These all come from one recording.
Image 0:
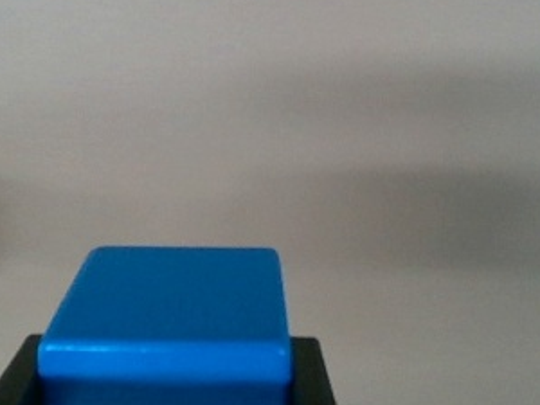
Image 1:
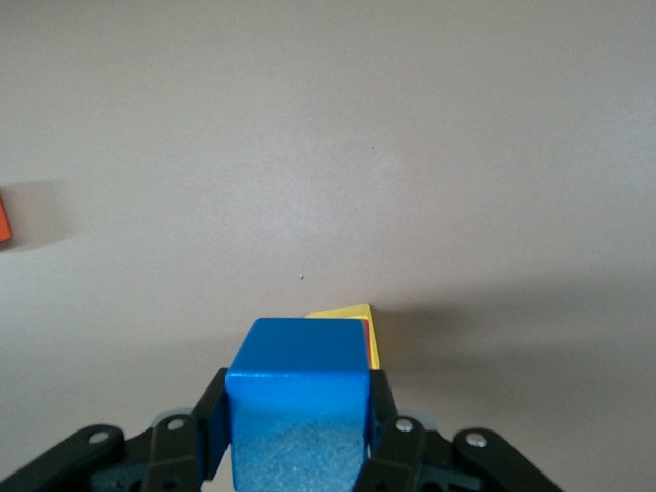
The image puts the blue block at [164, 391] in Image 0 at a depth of 13.9 centimeters.
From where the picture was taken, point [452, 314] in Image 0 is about 44.3 centimeters away.
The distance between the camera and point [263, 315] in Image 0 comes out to 15.0 centimeters.
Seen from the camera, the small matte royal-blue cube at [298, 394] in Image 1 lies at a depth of 13.5 centimeters.
